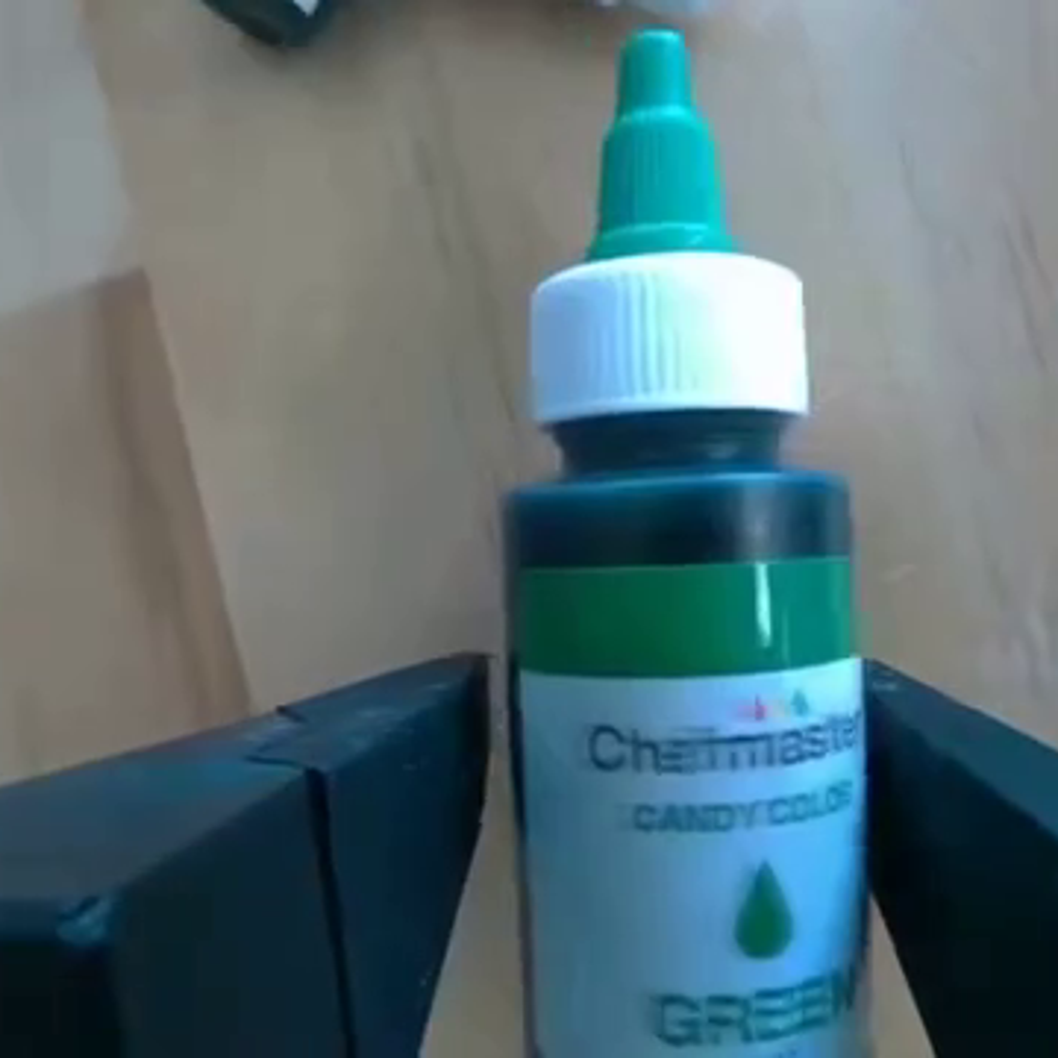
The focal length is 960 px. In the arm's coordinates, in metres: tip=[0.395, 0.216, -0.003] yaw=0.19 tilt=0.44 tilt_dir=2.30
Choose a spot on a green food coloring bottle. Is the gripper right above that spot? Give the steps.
Green food coloring bottle: at (683, 706)
Spot straight below the gripper: (677, 691)
Error right in the image ≈ 0.005 m
Error up in the image ≈ 0.004 m
Image right, in the arm's axes = (cos(yaw), sin(yaw)) = (cos(0.19), sin(0.19)) = (0.982, 0.189)
Image up, in the arm's axes = (-sin(yaw), cos(yaw)) = (-0.189, 0.982)
Move = error right × image right + error up × image up = 0.005 × (0.982, 0.189) + 0.004 × (-0.189, 0.982) = (0.004, 0.005) m
Goal = tip + move = (0.395, 0.216) + (0.004, 0.005) = (0.399, 0.221) m
Distance to move = √(0.004² + 0.005²) = 0.006 m
Lined up (within 0.02 m)? 0.006 < 0.02, so yes
